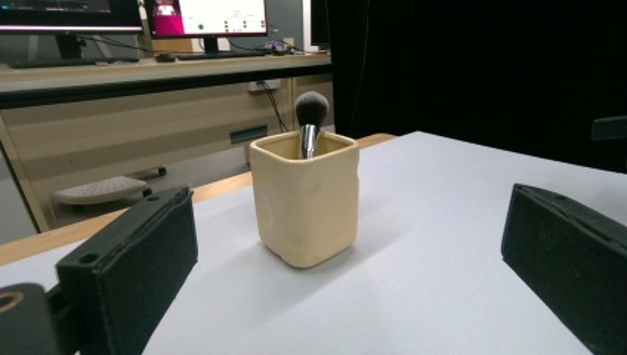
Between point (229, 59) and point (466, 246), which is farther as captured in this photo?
point (229, 59)

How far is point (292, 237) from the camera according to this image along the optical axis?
0.278m

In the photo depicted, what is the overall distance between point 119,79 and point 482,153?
3.873 feet

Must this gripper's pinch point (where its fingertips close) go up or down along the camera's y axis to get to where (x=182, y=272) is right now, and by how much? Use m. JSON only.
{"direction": "down", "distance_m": 0.019}

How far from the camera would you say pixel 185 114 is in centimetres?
140.4

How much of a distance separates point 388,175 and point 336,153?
0.260 metres

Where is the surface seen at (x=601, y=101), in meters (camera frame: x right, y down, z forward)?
(0.789, -0.206, 0.868)

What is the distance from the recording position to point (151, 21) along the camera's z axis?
1527 mm

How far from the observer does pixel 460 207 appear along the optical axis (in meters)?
0.403

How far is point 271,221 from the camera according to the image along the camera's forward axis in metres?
0.293

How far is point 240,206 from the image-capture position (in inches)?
16.49

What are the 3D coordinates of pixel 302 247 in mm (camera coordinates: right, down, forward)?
(-9, 62, 280)

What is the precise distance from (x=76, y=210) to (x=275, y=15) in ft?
7.025

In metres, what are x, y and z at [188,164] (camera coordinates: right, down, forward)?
(-0.899, -0.084, 2.316)

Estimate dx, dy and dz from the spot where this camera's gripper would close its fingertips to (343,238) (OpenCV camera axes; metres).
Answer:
(0.019, 0.054, 0.197)

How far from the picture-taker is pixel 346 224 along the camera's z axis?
0.306 m

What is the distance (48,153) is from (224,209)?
1118 millimetres

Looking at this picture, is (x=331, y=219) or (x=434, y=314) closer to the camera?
(x=434, y=314)

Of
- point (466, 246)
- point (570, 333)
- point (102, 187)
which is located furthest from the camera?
point (102, 187)

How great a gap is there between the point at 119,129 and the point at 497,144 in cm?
145.6

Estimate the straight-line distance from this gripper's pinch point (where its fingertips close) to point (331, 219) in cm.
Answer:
17.9

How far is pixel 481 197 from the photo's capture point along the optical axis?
1.401 feet

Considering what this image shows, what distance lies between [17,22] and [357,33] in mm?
1393

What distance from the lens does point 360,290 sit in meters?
0.272

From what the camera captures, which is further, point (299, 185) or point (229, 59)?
point (229, 59)

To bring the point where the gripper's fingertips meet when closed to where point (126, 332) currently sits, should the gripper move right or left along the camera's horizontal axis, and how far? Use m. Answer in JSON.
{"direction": "left", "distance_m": 0.046}

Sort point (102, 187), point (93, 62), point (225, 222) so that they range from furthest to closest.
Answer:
point (102, 187) > point (93, 62) > point (225, 222)
